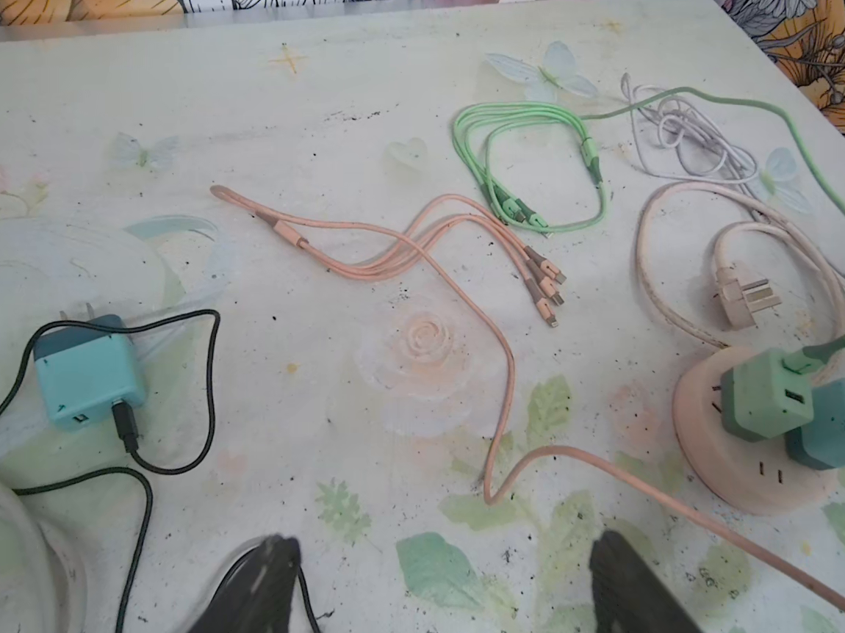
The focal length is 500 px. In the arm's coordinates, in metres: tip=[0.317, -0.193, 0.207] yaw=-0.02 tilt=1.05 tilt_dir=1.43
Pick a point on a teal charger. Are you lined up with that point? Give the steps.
Teal charger: at (87, 364)
Going straight down, the gripper lands at: (362, 605)
Gap right in the picture ≈ -0.151 m
Gap up in the picture ≈ 0.100 m
Picture right, in the arm's axes = (cos(yaw), sin(yaw)) = (cos(-0.02), sin(-0.02)) = (1.000, -0.020)
Picture up, in the arm's axes = (-sin(yaw), cos(yaw)) = (0.020, 1.000)
Move = gap right × picture right + gap up × picture up = -0.151 × (1.000, -0.020) + 0.100 × (0.020, 1.000) = (-0.149, 0.103) m
Goal = tip + move = (0.317, -0.193) + (-0.149, 0.103) = (0.168, -0.090) m
Distance to move = √((-0.149)² + 0.103²) = 0.181 m
Lined up (within 0.02 m)? 0.181 ≥ 0.02, so no
